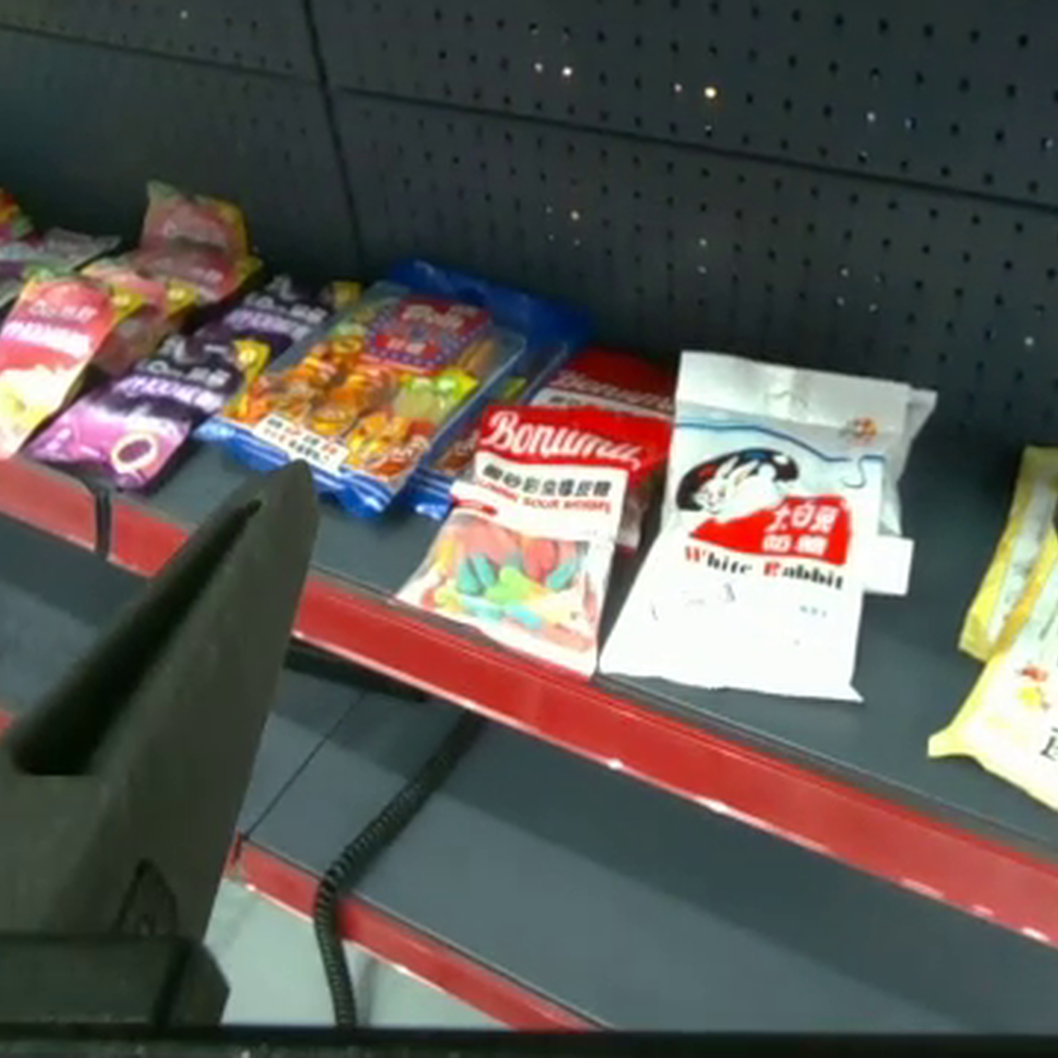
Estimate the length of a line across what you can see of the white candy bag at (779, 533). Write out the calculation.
Real span ≈ 12.8 cm
Edge pixels: (666, 507), (889, 559)
Span in the image = sqrt((889 - 666)^2 + (559 - 507)^2) = 229 px
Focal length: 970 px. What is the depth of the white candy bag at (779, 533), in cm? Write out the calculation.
Depth = focal length * real span / span in the image = 970 * 12.8 / 229 = 54.2 cm
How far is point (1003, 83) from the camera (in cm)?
51.6
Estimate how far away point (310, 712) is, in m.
0.976
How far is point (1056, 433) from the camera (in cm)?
64.1
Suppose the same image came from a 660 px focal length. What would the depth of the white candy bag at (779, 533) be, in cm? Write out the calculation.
Depth = focal length * real span / span in the image = 660 * 12.8 / 229 = 36.9 cm
